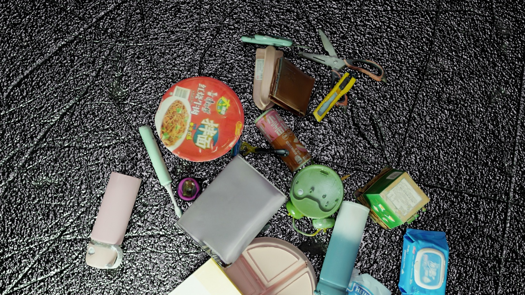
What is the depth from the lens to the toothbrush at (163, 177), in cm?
84.6
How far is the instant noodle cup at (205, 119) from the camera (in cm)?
84.9
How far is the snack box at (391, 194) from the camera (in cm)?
82.2
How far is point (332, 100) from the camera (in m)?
0.875
